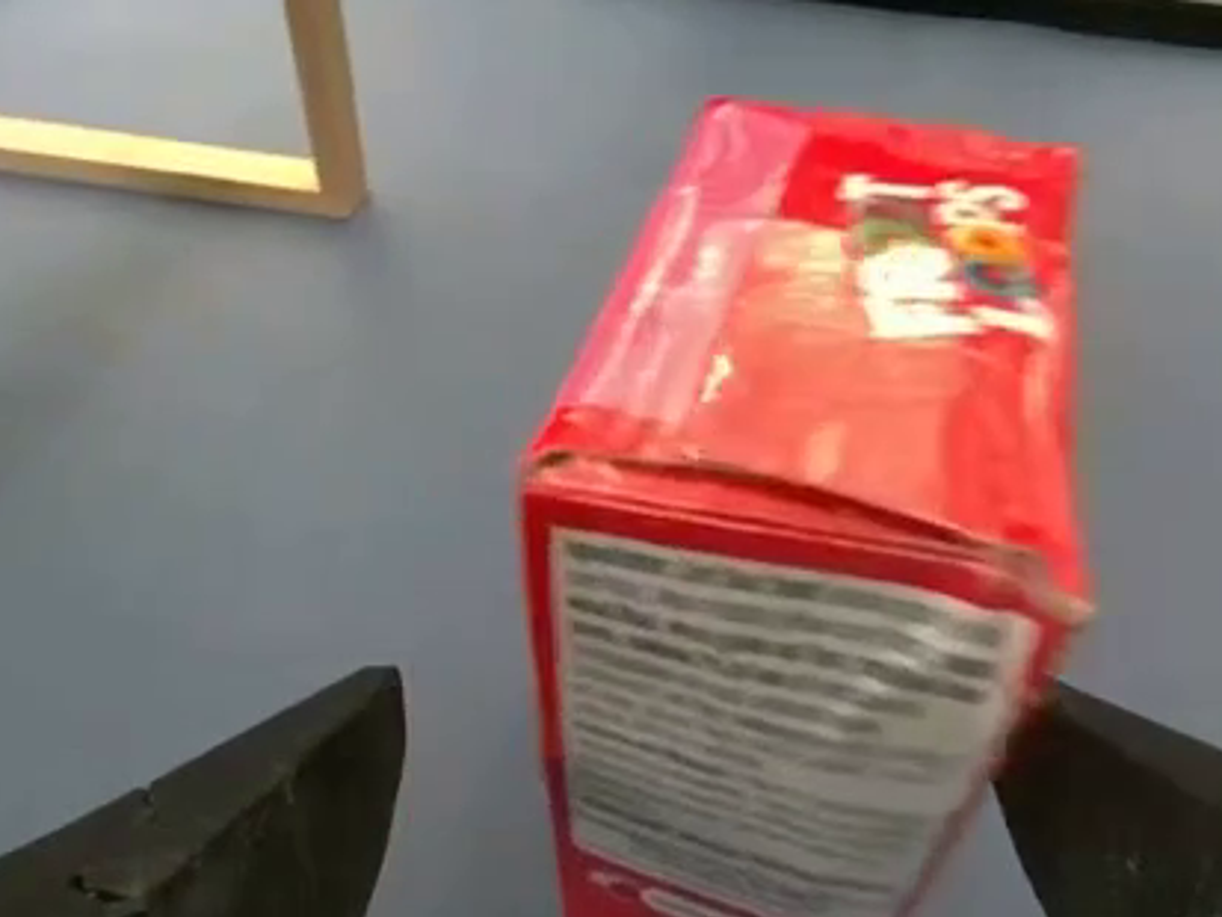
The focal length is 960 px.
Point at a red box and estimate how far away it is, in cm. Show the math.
Position in the image: (812, 581)
Edges: (527, 585), (1083, 569)
Apparent span = √((1083 - 527)² + (585 - 569)²) = 556 px
Real span ≈ 3.9 cm
Depth = focal length × real span / apparent span = 960 × 3.9 / 556 = 6.7 cm
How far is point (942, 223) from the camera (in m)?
0.09
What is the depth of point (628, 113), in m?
0.38
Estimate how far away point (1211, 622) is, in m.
0.22
